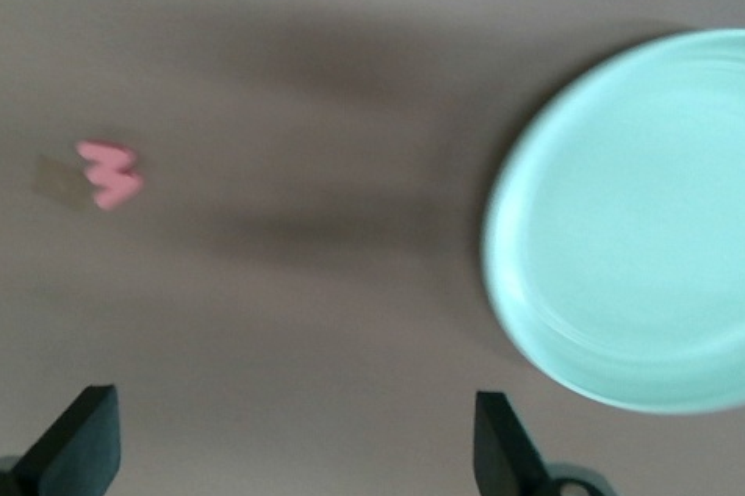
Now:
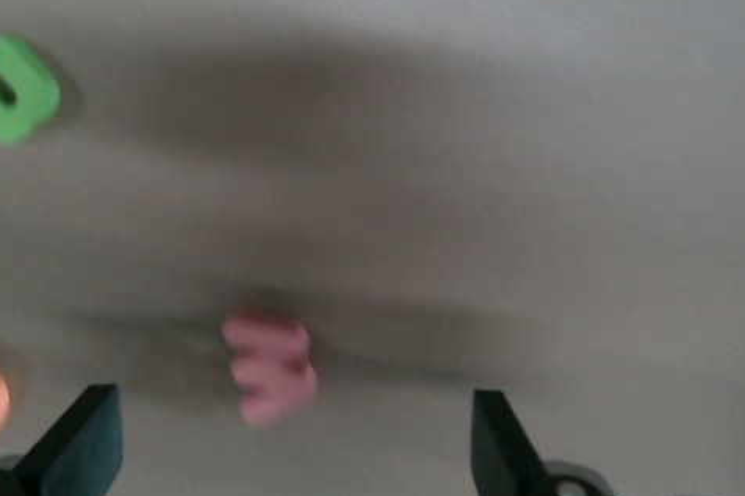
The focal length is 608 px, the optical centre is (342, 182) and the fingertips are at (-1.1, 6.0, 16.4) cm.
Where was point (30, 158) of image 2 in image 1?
out of view
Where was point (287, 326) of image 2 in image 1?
[118, 148]
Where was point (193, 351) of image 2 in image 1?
[67, 165]
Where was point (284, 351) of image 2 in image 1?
[118, 163]
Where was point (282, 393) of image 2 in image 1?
[119, 188]
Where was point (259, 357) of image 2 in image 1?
[102, 166]
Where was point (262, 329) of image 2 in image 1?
[102, 149]
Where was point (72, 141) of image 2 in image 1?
out of view
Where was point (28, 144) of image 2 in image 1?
out of view
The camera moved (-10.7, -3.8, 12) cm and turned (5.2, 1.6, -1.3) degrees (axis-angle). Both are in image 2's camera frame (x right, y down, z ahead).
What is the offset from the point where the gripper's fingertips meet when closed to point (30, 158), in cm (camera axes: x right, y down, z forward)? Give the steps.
Same point in image 1: out of view, so can't triangulate
Estimated depth ≈ 18.1 cm
Right of the camera = (x − centre x) × depth / focal length = (30 − 342) × 18.1 / 608 = -9.3 cm
Down from the camera = (y − centre y) × depth / focal length = (158 − 182) × 18.1 / 608 = -0.7 cm
From the fingertips = (right, down, depth) − fingertips = (-9.3, -0.7, 18.1) − (-1.1, 6.0, 16.4) = (-8.2, -6.7, 1.7) cm
If I closed now, would that point be between the fingertips? no
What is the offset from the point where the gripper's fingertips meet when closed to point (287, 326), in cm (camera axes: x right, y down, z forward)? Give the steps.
Same point in image 1: (118, 148)
Lens distortion: small
Without the rotation = (118, 148) rotated by (-5.2, -1.6, 1.3) degrees = (99, 198)
Parallax in x = 99 − 287 = -188 px
Pixels from centre = 99 − 342 = -243 px
Depth = (focal length × move right − pixels from centre × move ahead) / parallax = (608 × (-10.7) − (-243) × 12) / (-188) = (-6505.6 − (-2916)) / (-188) = -3589.6 / (-188) = 19.1 cm
Right of the camera = (x − centre x) × depth / focal length = (287 − 342) × 19.1 / 608 = -1.7 cm
Down from the camera = (y − centre y) × depth / focal length = (326 − 182) × 19.1 / 608 = 4.5 cm
From the fingertips = (right, down, depth) − fingertips = (-1.7, 4.5, 19.1) − (-1.1, 6.0, 16.4) = (-0.6, -1.5, 2.7) cm
If I closed now, would that point be between the fingertips? no
